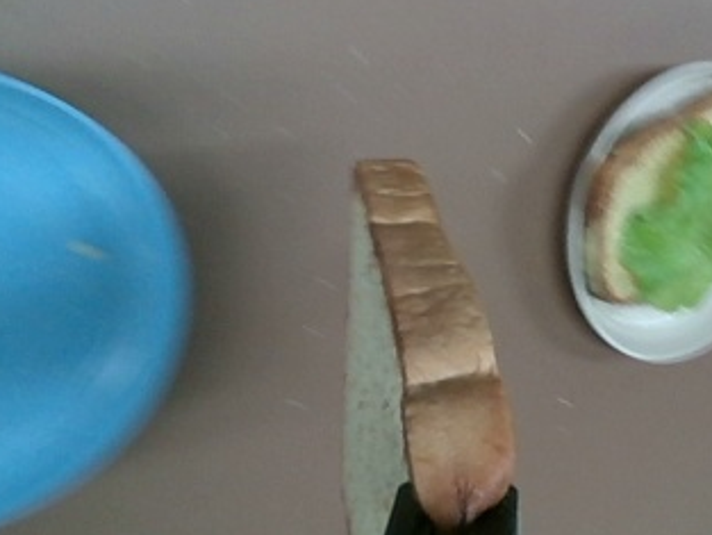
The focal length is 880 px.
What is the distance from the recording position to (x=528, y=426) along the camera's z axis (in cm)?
57.3

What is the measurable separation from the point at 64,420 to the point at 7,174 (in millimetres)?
116

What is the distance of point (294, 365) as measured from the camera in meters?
0.487

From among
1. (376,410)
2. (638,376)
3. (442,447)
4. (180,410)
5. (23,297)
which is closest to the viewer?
(442,447)

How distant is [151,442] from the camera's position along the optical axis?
1.528ft

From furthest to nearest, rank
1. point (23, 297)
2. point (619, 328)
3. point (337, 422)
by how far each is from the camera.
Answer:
1. point (619, 328)
2. point (337, 422)
3. point (23, 297)

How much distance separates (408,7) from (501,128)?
0.091m

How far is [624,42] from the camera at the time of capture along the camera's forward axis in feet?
1.681

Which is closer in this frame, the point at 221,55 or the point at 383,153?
the point at 221,55

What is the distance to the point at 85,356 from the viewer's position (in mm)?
429

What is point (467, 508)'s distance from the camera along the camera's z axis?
0.145 meters

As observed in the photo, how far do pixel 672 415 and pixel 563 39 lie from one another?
303 millimetres

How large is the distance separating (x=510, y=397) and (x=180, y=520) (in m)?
0.206

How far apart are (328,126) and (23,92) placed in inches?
5.57

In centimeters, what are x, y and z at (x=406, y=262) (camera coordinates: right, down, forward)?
(1.1, -0.1, 18.2)

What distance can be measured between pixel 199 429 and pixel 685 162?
316 mm

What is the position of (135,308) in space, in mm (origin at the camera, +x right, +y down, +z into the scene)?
(-99, 18, 429)

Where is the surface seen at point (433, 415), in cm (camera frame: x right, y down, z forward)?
(1.3, 2.4, 14.7)

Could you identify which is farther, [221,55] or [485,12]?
[485,12]

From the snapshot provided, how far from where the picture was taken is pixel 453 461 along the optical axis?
14.4 centimetres

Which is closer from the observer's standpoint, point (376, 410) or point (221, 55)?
point (376, 410)

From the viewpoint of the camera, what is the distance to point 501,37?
0.477 metres

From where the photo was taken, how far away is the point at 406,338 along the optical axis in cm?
16.3
